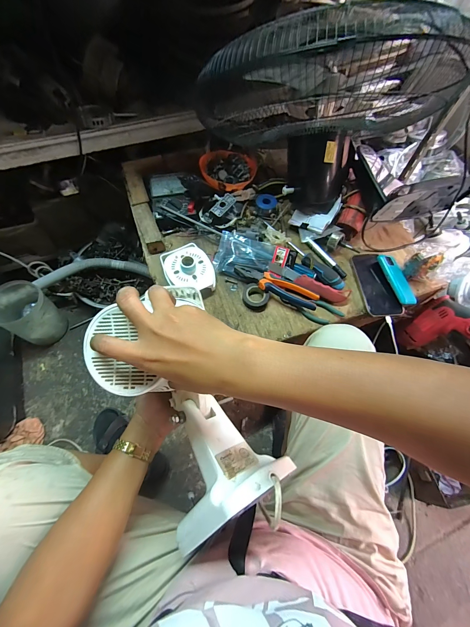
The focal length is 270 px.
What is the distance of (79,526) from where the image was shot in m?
0.31

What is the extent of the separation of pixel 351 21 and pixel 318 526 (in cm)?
79.9

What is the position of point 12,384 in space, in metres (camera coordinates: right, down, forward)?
(-0.625, 0.199, 0.768)

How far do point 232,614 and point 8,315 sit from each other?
3.052 ft

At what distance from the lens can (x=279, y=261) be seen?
0.61m

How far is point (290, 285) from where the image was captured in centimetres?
59.9

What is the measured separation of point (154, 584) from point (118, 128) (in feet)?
3.02

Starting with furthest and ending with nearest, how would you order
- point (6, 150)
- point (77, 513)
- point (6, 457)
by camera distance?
1. point (6, 150)
2. point (6, 457)
3. point (77, 513)

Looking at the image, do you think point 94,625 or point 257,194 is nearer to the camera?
point 94,625

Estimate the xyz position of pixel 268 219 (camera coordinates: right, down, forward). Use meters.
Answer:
(0.087, -0.243, 0.704)

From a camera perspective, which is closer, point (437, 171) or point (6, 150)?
point (6, 150)

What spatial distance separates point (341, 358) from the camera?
0.20m

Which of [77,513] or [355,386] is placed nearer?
[355,386]

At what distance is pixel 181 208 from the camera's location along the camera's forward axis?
2.185 feet

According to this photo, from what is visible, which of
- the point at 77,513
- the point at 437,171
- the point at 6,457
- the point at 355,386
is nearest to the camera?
the point at 355,386

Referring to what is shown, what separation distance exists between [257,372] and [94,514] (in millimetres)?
285

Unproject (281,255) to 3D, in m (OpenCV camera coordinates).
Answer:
(0.105, -0.129, 0.612)

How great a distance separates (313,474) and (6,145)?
0.94 m

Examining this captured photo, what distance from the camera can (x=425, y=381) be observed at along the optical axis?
0.576ft

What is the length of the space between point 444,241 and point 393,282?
297 millimetres

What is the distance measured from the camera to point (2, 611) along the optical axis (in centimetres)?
26.3

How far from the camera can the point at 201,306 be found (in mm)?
429

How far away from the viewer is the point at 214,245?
660mm
